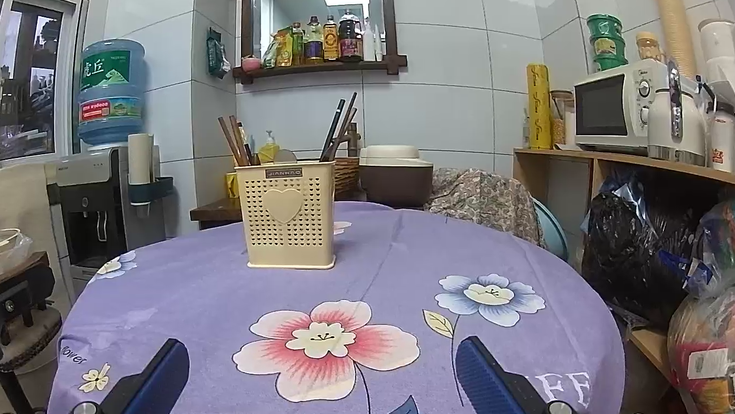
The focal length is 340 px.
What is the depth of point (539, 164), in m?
1.269
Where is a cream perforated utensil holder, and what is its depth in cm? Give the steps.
Location: (286, 201)
Edge pixels: (242, 216), (332, 214)
Span in the image = sqrt((332 - 242)**2 + (216 - 214)**2) = 90 px
Physical span ~ 13.3 cm
Depth = focal length * physical span / span in the image = 340 * 13.3 / 90 = 50.2 cm
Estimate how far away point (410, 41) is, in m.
1.246
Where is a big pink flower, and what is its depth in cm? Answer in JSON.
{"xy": [314, 351], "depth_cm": 29.0}
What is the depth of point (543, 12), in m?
1.010
